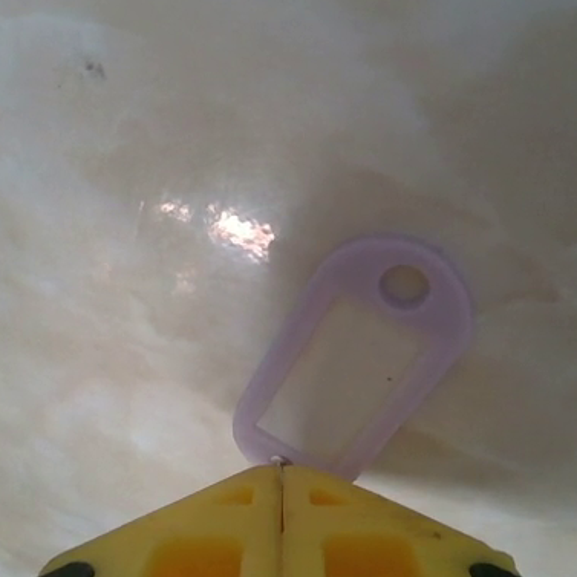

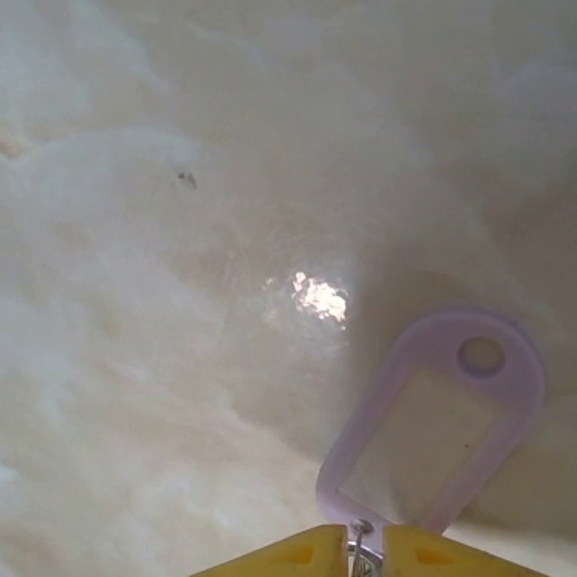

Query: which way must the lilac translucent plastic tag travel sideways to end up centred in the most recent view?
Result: left
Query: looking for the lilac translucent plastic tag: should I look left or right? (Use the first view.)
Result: right
